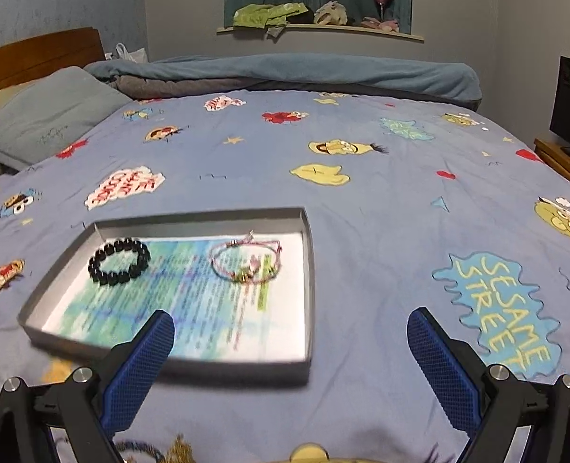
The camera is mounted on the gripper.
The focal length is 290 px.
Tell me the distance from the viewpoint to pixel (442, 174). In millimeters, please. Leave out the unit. 466
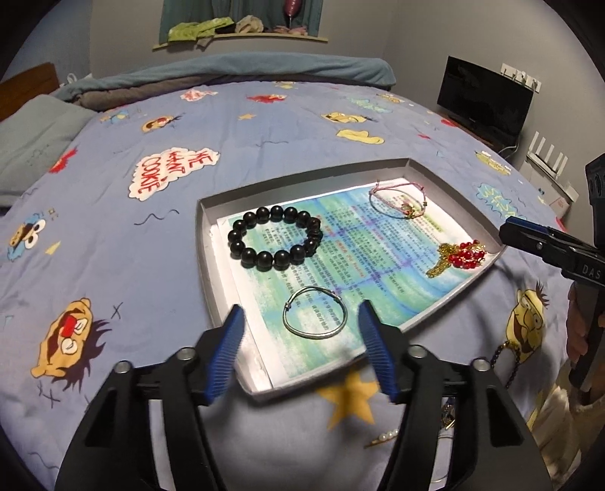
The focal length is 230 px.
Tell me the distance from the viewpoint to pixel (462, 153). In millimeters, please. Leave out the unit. 474
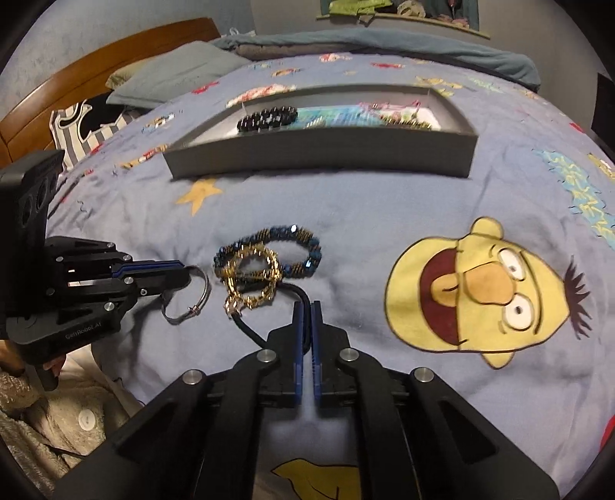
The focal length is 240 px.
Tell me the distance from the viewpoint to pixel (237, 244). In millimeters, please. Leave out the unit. 155
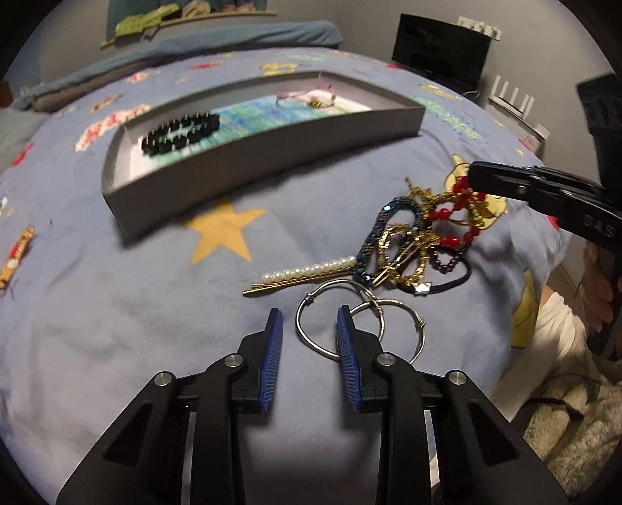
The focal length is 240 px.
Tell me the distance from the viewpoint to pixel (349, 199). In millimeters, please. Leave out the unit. 157
